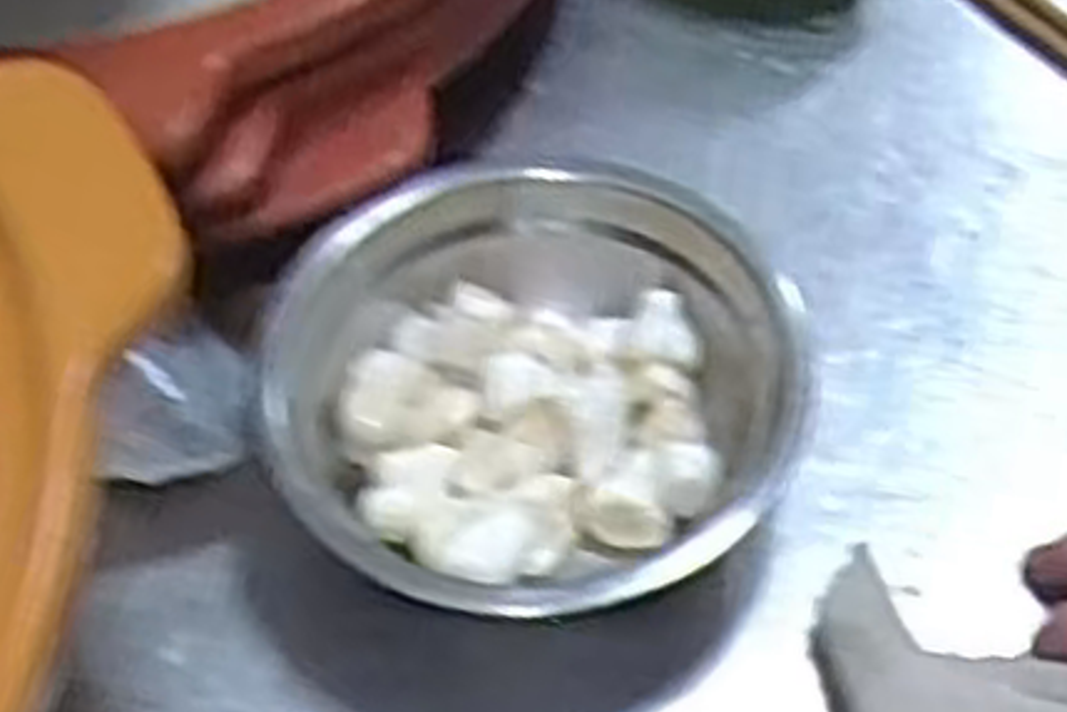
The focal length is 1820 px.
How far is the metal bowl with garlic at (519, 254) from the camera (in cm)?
59.3
